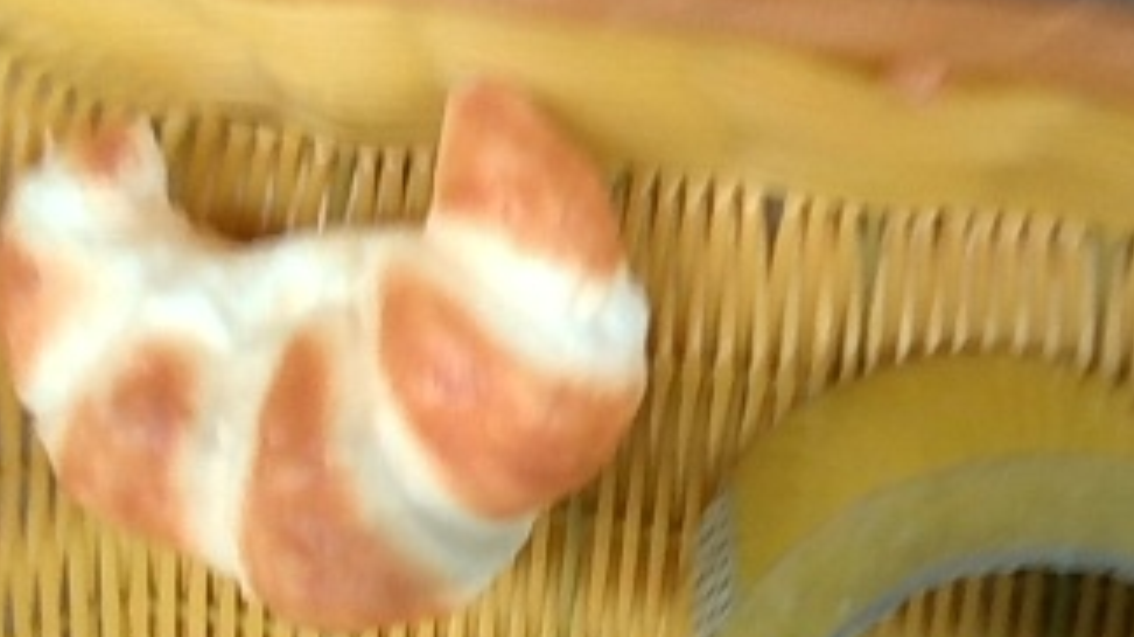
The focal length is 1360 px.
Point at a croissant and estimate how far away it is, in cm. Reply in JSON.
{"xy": [316, 365], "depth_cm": 20.0}
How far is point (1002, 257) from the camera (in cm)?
24.1
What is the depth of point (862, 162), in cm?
21.7
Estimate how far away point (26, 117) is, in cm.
21.1
